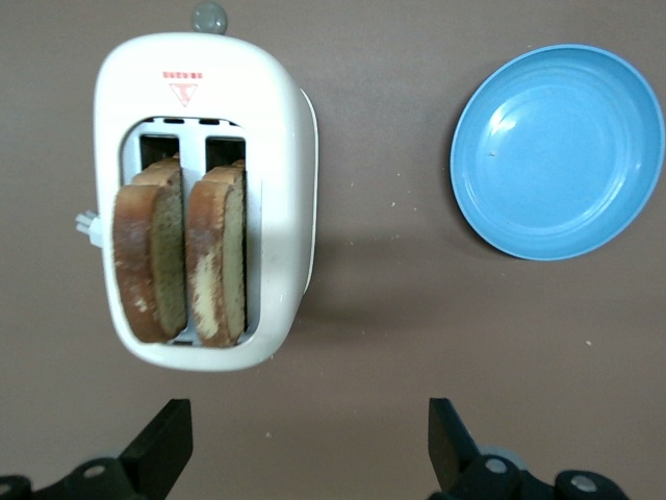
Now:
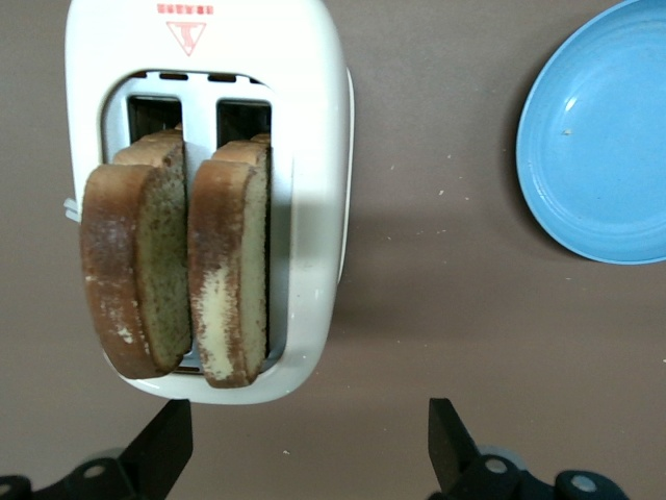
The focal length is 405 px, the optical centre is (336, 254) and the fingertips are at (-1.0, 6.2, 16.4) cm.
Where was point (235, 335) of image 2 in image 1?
[219, 302]
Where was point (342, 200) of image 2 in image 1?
[305, 212]
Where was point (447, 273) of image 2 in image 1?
[402, 272]
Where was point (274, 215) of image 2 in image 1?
[248, 222]
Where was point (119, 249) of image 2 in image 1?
[137, 243]
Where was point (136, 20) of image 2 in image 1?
[147, 83]
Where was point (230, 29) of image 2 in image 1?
[215, 88]
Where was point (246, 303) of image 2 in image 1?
[227, 282]
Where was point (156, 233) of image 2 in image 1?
[162, 234]
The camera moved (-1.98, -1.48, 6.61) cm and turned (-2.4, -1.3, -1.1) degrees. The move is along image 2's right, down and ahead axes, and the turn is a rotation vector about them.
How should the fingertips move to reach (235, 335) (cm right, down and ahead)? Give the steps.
Same point in image 1: (219, 302)
Lens distortion: small
Without the rotation = (219, 302) rotated by (2.4, 1.3, 1.1) degrees = (229, 282)
Parallax in y = 282 − 335 = -53 px
Pixels from centre = 282 − 254 = 28 px
Depth = (focal length × move down − pixels from centre × move ahead) / parallax = (405 × (-1.48) − 28 × 6.61) / (-53) = (-599.4 − 185.08) / (-53) = -784.48 / (-53) = 14.8 cm
Right of the camera = (x − centre x) × depth / focal length = (235 − 336) × 14.8 / 405 = -3.7 cm
Down from the camera = (y − centre y) × depth / focal length = (335 − 254) × 14.8 / 405 = 3.0 cm
Offset = (right, down, depth) − fingertips = (-3.7, 3.0, 14.8) − (-1.0, 6.2, 16.4) = (-2.7, -3.2, -1.6) cm
Would the fingertips close on that exact spot? no
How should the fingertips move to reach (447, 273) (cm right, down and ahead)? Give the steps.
Same point in image 1: (402, 272)
Lens distortion: small
Without the rotation = (402, 272) rotated by (2.4, 1.3, 1.1) degrees = (411, 256)
Parallax in x = 411 − 447 = -36 px
Pixels from centre = 411 − 336 = 75 px
Depth = (focal length × move right − pixels from centre × move ahead) / parallax = (405 × (-1.98) − 75 × 6.61) / (-36) = (-801.9 − 495.75) / (-36) = -1297.65 / (-36) = 36.0 cm
Right of the camera = (x − centre x) × depth / focal length = (447 − 336) × 36.0 / 405 = 9.9 cm
Down from the camera = (y − centre y) × depth / focal length = (273 − 254) × 36.0 / 405 = 1.7 cm
Offset = (right, down, depth) − fingertips = (9.9, 1.7, 36.0) − (-1.0, 6.2, 16.4) = (10.9, -4.5, 19.6) cm
Would the fingertips close on that exact spot? no
